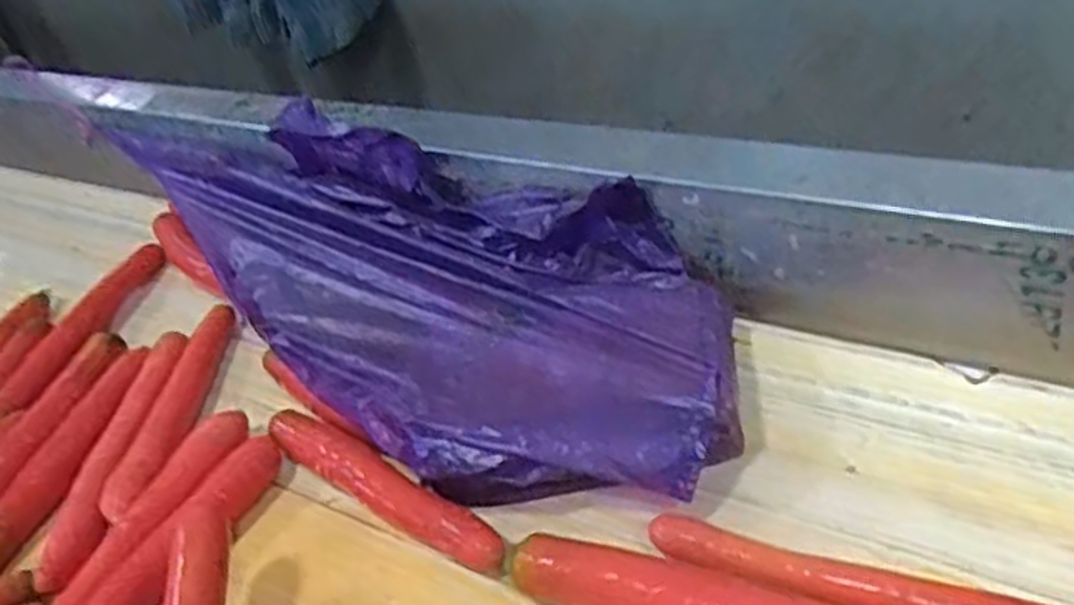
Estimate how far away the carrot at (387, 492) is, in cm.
68.0
